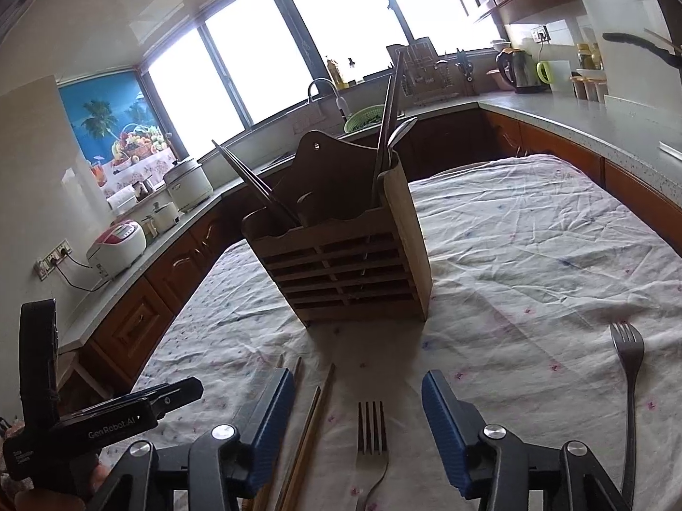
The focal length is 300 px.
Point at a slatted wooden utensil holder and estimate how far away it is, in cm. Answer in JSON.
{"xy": [364, 266], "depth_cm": 25.3}
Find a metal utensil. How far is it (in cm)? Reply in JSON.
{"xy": [372, 435], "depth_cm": 20.1}
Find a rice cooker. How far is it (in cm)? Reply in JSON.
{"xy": [187, 183], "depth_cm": 151.1}
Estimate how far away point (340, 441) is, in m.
0.209
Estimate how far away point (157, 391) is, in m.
0.177
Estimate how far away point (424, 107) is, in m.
1.281
